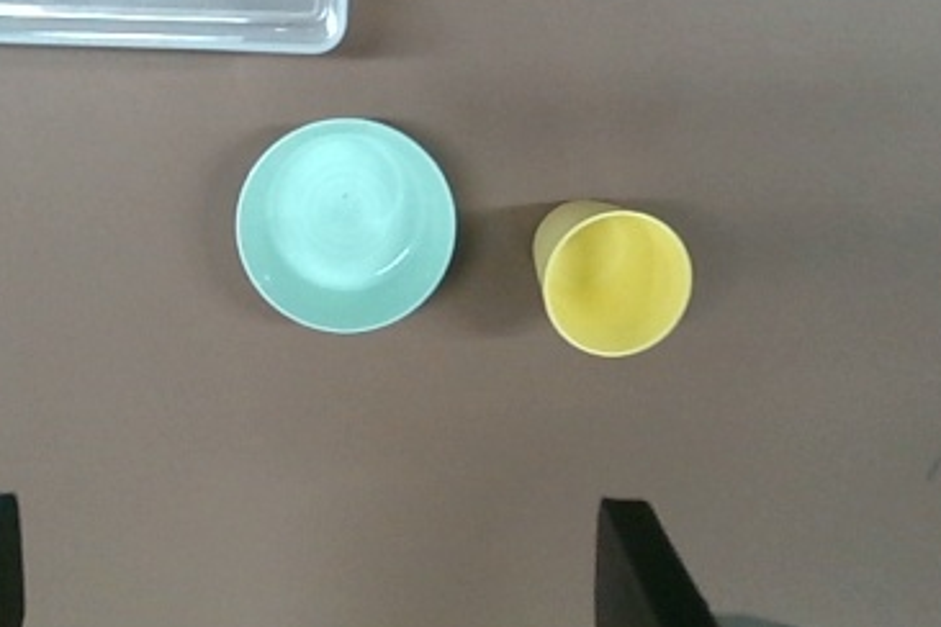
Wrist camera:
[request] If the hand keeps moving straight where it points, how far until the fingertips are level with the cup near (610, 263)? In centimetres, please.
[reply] 41.6
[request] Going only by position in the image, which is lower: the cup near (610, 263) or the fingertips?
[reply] the fingertips
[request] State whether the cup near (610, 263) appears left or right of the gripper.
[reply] right
